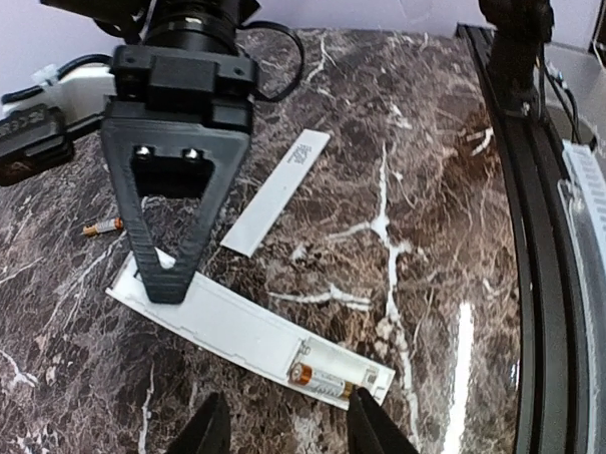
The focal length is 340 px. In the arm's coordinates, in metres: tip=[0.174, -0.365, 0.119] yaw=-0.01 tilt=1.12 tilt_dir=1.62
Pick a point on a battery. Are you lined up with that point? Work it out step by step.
Battery: at (317, 381)
Spot straight below the gripper: (311, 434)
Offset right in the picture ≈ 0.006 m
Offset up in the picture ≈ 0.022 m
Picture right, in the arm's axes = (cos(yaw), sin(yaw)) = (cos(-0.01), sin(-0.01)) = (1.000, -0.010)
Picture up, in the arm's axes = (-sin(yaw), cos(yaw)) = (0.010, 1.000)
Move = offset right × picture right + offset up × picture up = 0.006 × (1.000, -0.010) + 0.022 × (0.010, 1.000) = (0.006, 0.022) m
Goal = tip + move = (0.174, -0.365) + (0.006, 0.022) = (0.180, -0.343) m
Distance to move = √(0.006² + 0.022²) = 0.023 m
Lined up (within 0.02 m)? 0.023 ≥ 0.02, so no
